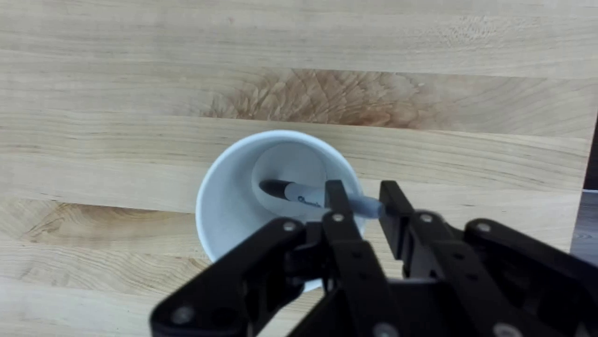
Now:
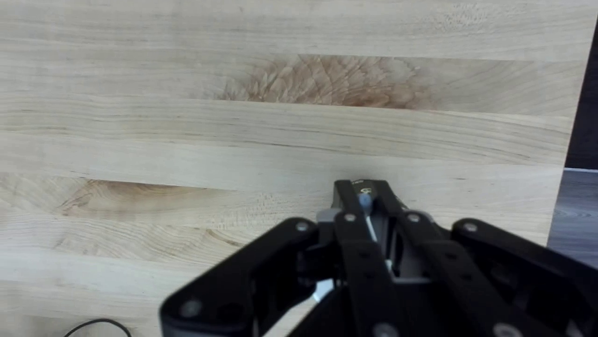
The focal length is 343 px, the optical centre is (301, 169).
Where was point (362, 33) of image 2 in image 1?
[361, 47]
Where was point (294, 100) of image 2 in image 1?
[287, 118]
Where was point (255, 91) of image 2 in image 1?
[244, 107]
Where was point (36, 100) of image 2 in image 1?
[5, 116]
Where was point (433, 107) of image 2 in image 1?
[438, 127]
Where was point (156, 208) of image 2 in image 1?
[134, 235]
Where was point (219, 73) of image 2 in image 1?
[206, 88]
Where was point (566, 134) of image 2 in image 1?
[583, 157]
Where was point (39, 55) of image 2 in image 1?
[11, 68]
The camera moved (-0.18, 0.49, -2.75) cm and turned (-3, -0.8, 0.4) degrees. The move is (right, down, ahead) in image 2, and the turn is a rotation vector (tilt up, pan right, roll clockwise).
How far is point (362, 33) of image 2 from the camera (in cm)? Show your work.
Same point in image 1: (361, 47)
Lens distortion: small
With the camera's turn undone = (361, 47) rotated by (3, 0.8, -0.4) degrees = (366, 26)
Parallax in y = 26 - 33 = -7 px, too small to triangulate
Depth by eye ≈ 28.6 cm
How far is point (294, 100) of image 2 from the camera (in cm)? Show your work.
Same point in image 1: (287, 118)
Lens distortion: small
With the camera's turn undone = (287, 118) rotated by (3, 0.8, -0.4) degrees = (291, 100)
Parallax in x = 291 - 294 = -3 px, too small to triangulate
Depth by eye ≈ 30.5 cm
